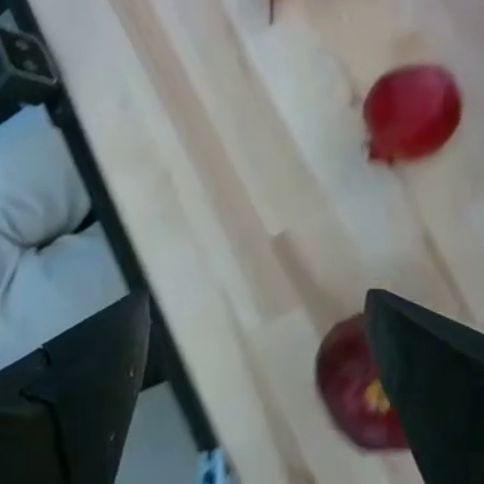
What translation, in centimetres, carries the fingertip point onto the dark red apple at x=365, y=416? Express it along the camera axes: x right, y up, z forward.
[5.0, -5.8, 7.9]
